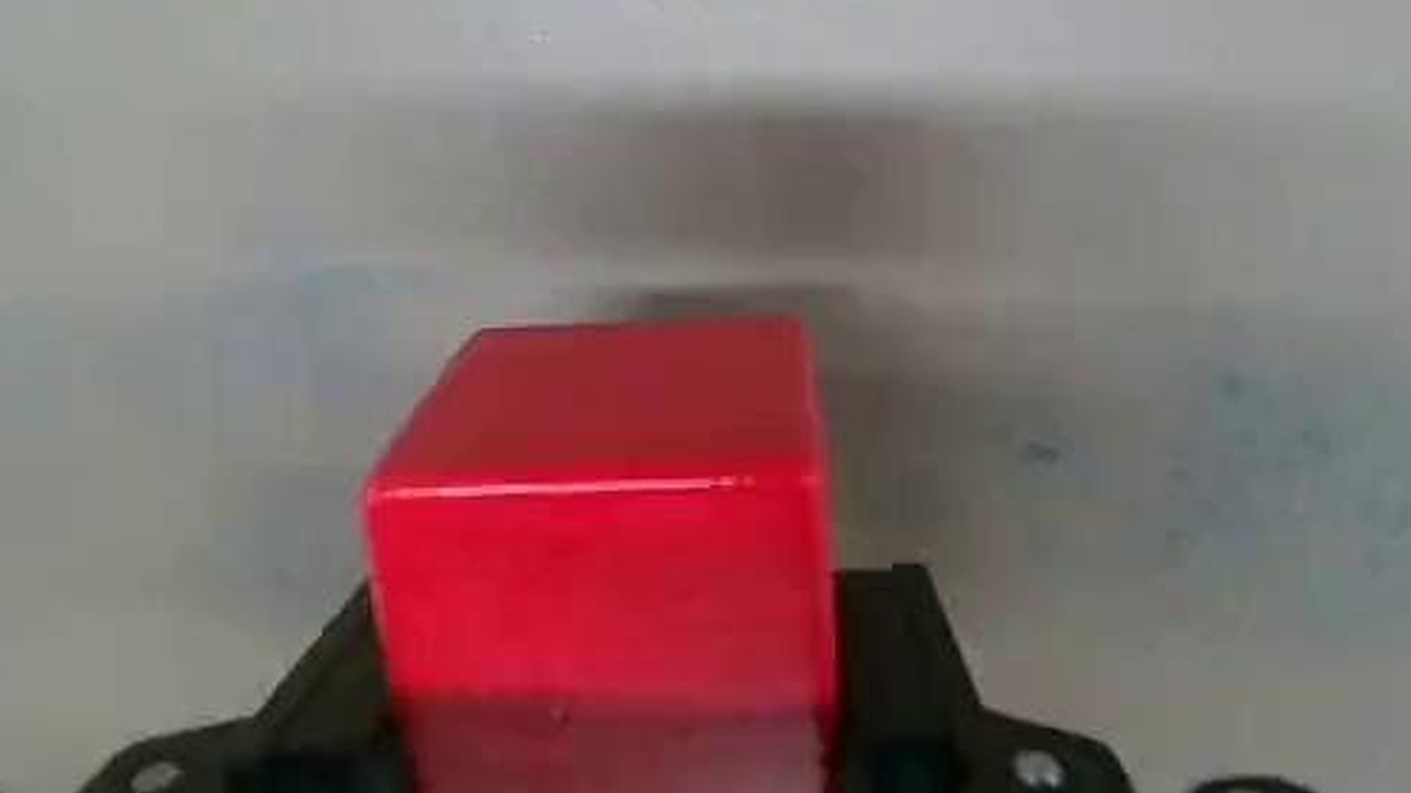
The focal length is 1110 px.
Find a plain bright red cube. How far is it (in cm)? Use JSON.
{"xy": [600, 546], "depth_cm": 11.1}
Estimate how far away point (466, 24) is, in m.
0.216
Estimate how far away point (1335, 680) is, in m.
0.230
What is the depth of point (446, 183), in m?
0.222
